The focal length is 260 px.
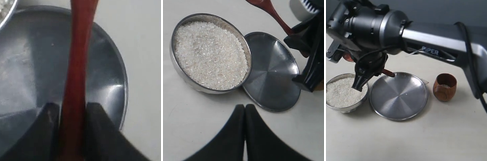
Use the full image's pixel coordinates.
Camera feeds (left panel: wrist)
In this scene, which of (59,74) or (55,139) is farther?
(59,74)

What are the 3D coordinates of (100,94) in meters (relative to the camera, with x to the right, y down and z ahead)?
(0.022, 0.015, 0.285)

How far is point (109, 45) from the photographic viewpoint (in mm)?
262

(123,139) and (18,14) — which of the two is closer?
(123,139)

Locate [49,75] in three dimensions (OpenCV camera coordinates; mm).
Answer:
(-31, -5, 258)

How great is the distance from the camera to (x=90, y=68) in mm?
270

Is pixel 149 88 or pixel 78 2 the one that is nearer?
pixel 78 2

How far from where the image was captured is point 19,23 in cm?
22.4

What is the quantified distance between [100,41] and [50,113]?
0.542ft

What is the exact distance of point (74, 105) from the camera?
0.347 feet

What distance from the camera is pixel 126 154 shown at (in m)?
0.08

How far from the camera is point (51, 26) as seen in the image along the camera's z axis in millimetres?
239

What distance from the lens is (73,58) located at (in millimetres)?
103

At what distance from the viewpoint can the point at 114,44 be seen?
0.26m

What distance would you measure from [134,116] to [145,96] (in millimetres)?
29

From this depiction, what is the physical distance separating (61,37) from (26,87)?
0.06 meters

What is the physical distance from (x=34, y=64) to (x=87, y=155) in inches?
6.05
